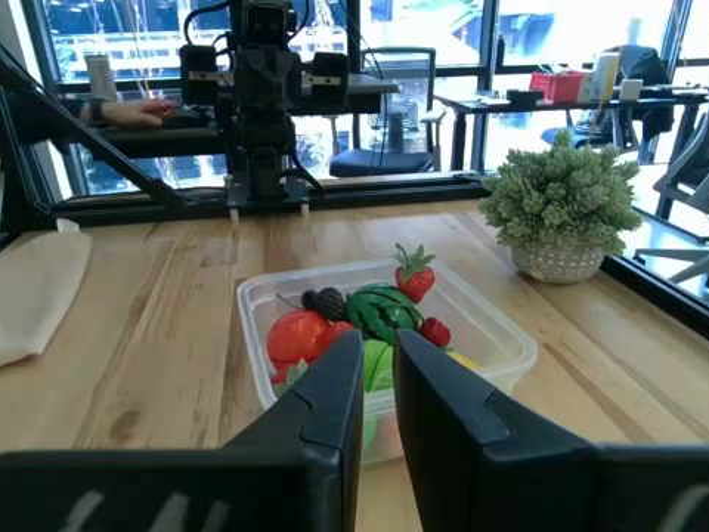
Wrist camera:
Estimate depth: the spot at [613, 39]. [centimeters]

The camera is 350.5 cm from the spot at [613, 39].

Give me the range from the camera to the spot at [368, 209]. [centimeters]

The depth is 82.8 cm.

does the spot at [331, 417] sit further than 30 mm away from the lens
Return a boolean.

True

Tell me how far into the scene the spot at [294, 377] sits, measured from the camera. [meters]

Maybe 0.338 m.

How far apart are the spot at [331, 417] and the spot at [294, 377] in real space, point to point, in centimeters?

Around 28.2 cm, point to point.

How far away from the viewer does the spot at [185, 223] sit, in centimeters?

Its depth is about 76.5 cm.

